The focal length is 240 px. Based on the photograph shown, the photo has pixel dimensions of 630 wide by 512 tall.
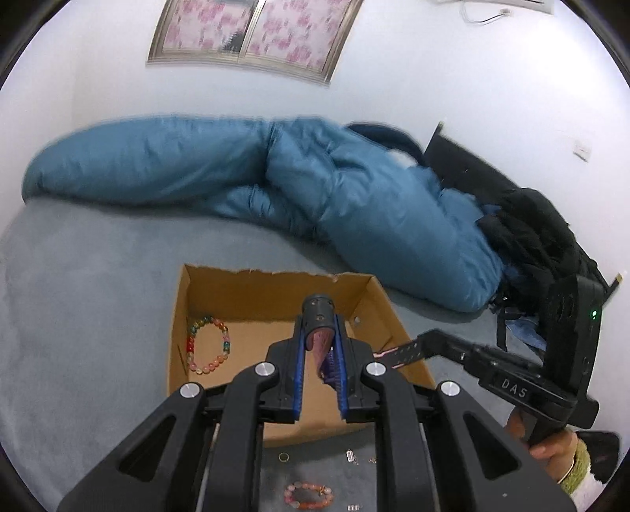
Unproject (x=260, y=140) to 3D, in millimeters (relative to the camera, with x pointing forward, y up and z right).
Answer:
(521, 301, -131)

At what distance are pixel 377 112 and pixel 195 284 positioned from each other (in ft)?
6.339

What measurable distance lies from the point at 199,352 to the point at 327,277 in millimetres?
220

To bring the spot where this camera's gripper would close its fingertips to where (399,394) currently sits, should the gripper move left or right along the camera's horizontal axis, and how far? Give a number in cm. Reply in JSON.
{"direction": "right", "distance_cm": 2.5}

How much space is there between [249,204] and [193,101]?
1.321m

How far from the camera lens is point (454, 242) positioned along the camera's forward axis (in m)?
0.447

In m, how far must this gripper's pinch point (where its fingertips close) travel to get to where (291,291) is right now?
0.232

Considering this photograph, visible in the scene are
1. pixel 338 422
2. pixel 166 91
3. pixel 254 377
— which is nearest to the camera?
pixel 254 377

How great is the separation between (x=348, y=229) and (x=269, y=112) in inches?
57.39

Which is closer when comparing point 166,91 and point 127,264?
point 127,264

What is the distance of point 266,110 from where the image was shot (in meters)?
1.432

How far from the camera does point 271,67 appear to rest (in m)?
1.230

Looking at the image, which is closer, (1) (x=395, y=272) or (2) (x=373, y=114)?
(1) (x=395, y=272)

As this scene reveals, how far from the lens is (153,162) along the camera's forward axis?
16.59 inches

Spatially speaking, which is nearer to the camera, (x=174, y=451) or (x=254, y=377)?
(x=174, y=451)

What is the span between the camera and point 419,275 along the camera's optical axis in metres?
0.482

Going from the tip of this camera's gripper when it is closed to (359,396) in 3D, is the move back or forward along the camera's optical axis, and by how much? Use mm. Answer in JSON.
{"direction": "back", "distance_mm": 65}

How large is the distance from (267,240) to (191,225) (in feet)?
0.622

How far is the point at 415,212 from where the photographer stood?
0.448 meters

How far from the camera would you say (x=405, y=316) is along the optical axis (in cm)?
51.2

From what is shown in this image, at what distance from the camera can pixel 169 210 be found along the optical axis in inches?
21.10

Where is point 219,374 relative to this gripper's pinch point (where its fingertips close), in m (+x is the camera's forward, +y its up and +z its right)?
(0.160, -0.113, -0.131)

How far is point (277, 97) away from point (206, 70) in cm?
55.0

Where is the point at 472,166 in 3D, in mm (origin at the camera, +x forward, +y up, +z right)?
(1056, 550, 872)

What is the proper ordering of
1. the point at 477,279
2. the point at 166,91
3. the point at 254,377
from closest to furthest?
the point at 254,377 < the point at 477,279 < the point at 166,91

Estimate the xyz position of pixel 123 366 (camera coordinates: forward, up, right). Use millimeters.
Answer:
(233, -137, -262)

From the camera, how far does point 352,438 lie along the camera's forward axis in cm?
27.1
